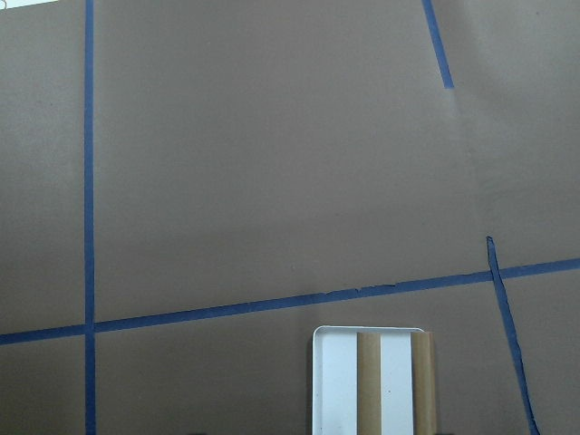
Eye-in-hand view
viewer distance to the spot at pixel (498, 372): 0.386 metres
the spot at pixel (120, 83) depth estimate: 0.482 metres
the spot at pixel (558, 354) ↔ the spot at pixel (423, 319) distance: 0.125 metres
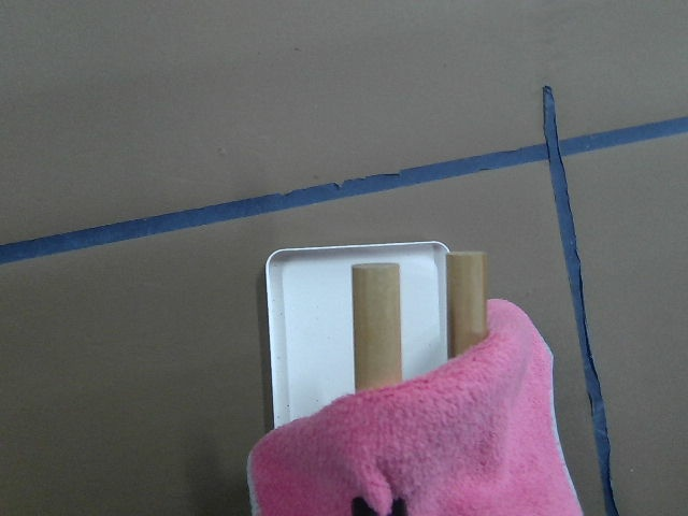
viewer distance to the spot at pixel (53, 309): 0.270 metres
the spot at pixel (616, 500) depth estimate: 0.323 metres
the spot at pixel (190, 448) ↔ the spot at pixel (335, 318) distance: 0.110 metres
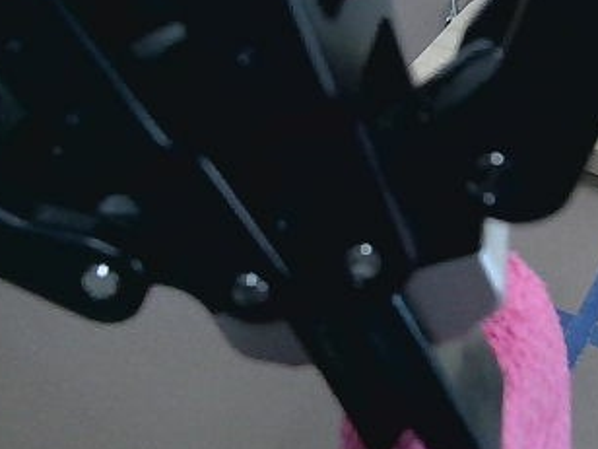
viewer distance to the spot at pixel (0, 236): 0.114 metres
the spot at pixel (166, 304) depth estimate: 0.423 metres
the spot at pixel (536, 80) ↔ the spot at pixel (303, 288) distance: 0.043 metres
